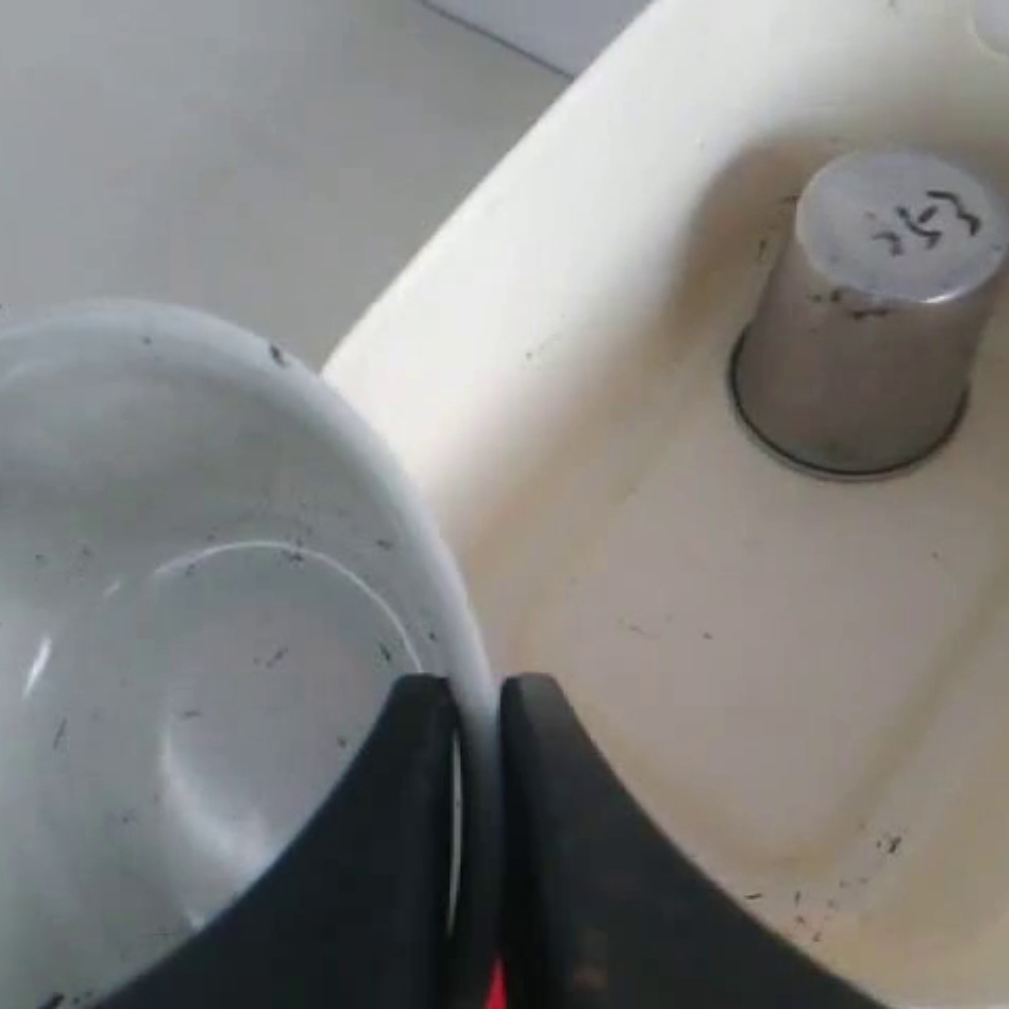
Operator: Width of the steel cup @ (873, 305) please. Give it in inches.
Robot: About 2.5 in.
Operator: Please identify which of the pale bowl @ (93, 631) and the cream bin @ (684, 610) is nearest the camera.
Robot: The pale bowl.
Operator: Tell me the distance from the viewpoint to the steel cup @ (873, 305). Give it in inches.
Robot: About 11.1 in.
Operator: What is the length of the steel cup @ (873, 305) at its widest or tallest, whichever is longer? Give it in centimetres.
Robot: About 10.0 cm.
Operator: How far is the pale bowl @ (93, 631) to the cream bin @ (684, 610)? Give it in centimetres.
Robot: About 20.8 cm.
